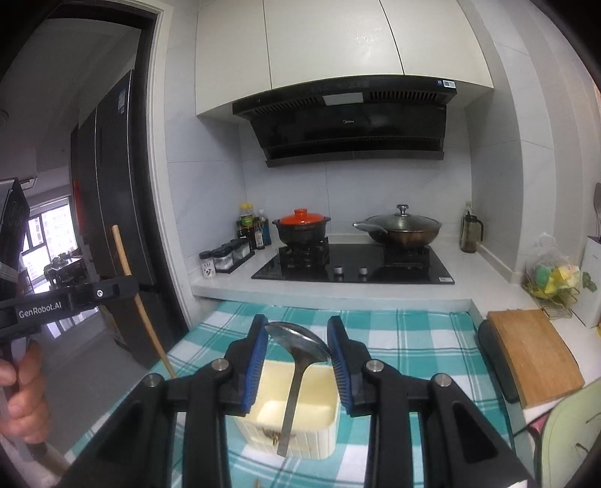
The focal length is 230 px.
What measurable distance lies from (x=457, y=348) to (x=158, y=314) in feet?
3.892

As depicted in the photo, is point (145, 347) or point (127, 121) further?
point (145, 347)

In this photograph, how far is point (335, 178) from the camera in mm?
1118

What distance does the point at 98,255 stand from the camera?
107.1 cm

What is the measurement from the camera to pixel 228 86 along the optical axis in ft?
2.406

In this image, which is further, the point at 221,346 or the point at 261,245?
the point at 261,245

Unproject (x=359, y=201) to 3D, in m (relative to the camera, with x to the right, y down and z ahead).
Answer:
(0.319, -0.297, 1.120)

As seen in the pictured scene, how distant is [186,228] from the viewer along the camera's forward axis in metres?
0.852

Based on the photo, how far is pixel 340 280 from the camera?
78.2 cm

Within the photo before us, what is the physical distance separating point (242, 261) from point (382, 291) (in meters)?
0.651

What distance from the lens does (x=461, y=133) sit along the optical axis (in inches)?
31.84

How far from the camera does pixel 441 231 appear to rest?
3.368ft

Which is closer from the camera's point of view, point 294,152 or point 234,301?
point 234,301

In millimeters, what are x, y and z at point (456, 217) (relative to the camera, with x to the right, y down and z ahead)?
(828, -216, 968)

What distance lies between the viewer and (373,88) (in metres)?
0.610

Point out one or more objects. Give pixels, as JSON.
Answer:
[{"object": "box", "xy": [297, 413]}, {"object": "spoon", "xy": [297, 349]}]

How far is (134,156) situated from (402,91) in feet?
3.397

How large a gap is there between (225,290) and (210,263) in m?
0.148
